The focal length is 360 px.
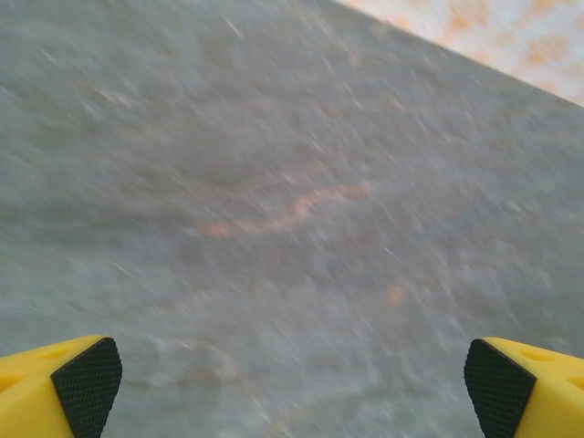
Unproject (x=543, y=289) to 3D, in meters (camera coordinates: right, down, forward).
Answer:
(0.281, 0.077, 0.391)

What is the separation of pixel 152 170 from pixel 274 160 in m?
0.101

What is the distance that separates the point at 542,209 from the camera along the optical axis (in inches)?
17.31

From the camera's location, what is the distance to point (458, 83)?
46.3 centimetres

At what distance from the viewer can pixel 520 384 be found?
0.240 ft

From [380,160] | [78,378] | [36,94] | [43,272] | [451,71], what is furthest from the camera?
[451,71]

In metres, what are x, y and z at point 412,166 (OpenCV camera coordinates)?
(0.132, -0.056, 0.378)

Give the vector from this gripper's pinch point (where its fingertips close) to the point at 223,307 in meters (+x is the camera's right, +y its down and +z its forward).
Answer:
(-0.047, 0.027, 0.162)

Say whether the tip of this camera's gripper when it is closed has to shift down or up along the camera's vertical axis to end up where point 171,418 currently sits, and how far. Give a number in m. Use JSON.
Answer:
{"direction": "down", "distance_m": 0.089}

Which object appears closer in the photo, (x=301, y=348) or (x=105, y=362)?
(x=105, y=362)

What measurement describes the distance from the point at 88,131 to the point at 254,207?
134 mm

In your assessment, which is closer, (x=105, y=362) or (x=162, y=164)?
(x=105, y=362)

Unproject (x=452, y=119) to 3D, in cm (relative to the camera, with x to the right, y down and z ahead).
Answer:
(19.9, -12.1, 43.1)

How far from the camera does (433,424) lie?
287 millimetres

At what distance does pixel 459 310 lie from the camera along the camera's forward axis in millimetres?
336

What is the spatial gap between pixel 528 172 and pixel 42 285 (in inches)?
20.77

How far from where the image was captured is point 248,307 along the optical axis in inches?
10.35

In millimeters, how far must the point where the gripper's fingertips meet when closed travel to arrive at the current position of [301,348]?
184

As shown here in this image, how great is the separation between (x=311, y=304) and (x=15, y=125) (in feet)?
0.810

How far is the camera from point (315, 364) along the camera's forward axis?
267 millimetres

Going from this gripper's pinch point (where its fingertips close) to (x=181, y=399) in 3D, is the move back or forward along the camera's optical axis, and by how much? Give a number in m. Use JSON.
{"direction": "forward", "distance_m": 0.133}

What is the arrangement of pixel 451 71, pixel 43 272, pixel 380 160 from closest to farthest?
pixel 43 272
pixel 380 160
pixel 451 71

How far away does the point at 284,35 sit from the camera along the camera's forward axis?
0.371 meters

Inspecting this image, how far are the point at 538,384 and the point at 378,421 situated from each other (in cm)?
23.7

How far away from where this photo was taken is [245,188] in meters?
0.295

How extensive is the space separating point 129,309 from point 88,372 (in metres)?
0.163
